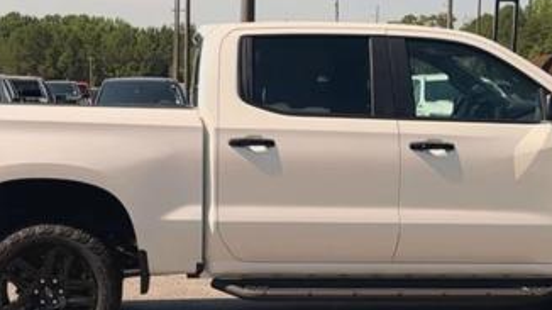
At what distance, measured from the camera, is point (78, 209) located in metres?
6.31

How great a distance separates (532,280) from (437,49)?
61.0 inches

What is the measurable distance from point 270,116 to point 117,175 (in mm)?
948

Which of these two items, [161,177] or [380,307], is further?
[380,307]

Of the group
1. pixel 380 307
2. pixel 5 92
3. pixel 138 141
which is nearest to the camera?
pixel 138 141

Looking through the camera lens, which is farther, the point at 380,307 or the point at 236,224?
the point at 380,307

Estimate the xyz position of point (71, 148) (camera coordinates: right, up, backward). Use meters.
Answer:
(-1.17, 0.04, -5.97)

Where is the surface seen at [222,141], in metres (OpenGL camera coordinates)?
(-0.31, 0.08, -6.04)

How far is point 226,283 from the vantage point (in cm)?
615

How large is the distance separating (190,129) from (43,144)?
2.76 ft

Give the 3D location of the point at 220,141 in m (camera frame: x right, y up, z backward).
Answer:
(-0.32, 0.08, -6.04)

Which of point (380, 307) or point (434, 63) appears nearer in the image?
point (434, 63)

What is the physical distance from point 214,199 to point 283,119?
2.03 ft

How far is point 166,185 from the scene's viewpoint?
6033 mm

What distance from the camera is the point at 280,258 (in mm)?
6123

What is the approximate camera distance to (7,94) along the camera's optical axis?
56.9 feet

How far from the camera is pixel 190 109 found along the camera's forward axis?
249 inches

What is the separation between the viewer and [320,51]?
6308mm

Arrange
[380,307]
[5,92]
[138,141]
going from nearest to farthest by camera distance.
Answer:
[138,141], [380,307], [5,92]

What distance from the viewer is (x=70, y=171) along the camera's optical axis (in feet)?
19.6

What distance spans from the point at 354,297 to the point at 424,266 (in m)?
0.48

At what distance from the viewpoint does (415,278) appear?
623 cm

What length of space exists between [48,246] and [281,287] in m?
1.39
